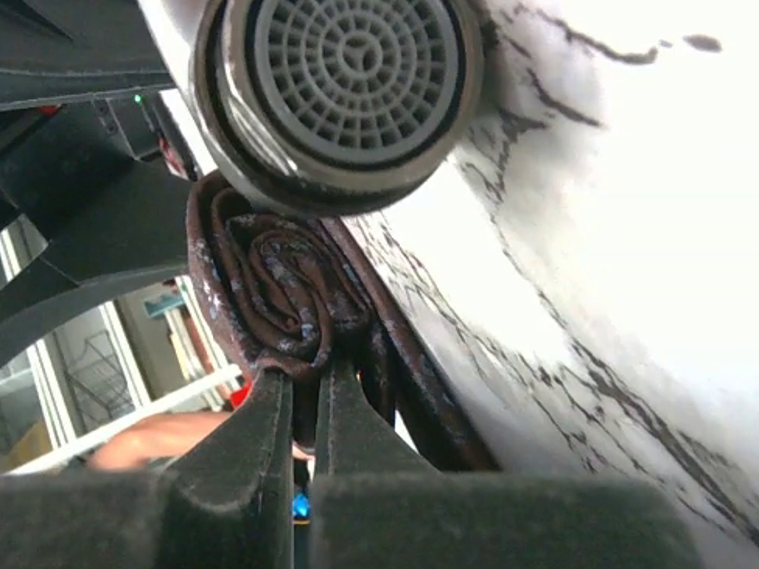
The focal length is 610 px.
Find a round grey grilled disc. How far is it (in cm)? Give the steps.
Location: (356, 75)
Endpoints: (254, 53), (459, 53)
Apparent size = 459 − 254 = 205 px
Actual size ≈ 1.8 cm
Depth = focal length × actual size / apparent size = 610 × 1.8 / 205 = 5.4 cm
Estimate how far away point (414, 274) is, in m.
0.110
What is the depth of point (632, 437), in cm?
6.6
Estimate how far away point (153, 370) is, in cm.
241.3
